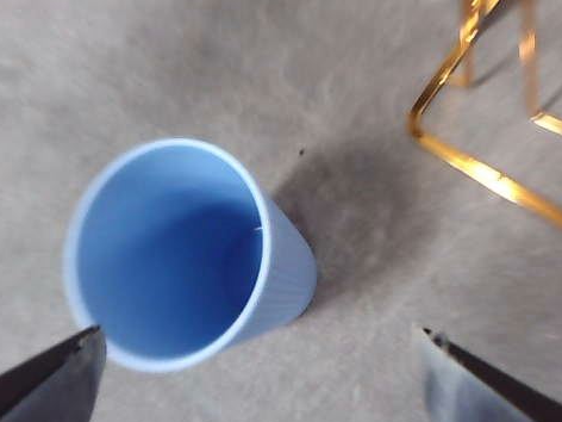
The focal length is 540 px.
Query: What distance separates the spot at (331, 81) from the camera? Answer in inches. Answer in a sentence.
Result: The camera is separated from the spot at (331, 81) by 11.9 inches.
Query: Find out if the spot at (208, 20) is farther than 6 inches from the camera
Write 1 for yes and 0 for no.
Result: 1
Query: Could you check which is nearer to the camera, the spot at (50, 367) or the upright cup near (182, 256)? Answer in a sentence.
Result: Of the spot at (50, 367) and the upright cup near (182, 256), the lower depth value goes to the spot at (50, 367).
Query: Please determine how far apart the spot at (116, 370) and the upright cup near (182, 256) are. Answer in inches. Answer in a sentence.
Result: The straight-line distance between the spot at (116, 370) and the upright cup near (182, 256) is 3.7 inches.
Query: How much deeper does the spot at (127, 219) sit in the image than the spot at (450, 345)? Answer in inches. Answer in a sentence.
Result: Seen from the camera, the spot at (127, 219) lies further off than the spot at (450, 345) by about 4.2 inches.
